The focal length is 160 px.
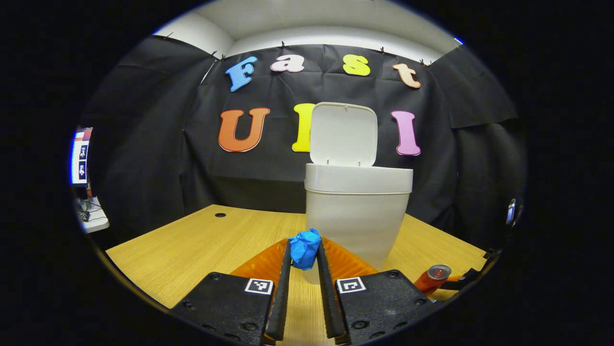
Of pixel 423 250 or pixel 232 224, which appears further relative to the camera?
pixel 232 224

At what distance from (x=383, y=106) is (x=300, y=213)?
81.6 cm

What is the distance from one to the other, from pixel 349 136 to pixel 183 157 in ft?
2.97

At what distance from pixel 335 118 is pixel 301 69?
26.62 inches

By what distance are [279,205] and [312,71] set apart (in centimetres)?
88.8

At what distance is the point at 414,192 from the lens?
685 mm

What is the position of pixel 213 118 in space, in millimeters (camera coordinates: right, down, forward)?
(-534, -386, 723)

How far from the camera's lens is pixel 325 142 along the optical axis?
366 millimetres

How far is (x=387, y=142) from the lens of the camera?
28.49 inches

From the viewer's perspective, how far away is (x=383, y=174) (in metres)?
0.20

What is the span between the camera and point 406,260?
0.29 metres

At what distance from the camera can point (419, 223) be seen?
51.6 centimetres

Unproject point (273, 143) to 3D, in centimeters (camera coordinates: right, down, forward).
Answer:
(-15.9, -18.8, 73.8)

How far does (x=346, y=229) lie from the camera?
0.22 m

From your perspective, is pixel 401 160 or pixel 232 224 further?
pixel 401 160

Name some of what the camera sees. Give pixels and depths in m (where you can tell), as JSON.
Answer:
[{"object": "blue crumpled paper", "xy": [305, 248], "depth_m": 0.124}, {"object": "can", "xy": [433, 278]}, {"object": "white garbage bin", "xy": [357, 211], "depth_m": 0.208}]

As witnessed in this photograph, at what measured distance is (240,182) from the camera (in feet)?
2.44

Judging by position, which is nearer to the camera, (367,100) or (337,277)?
(337,277)
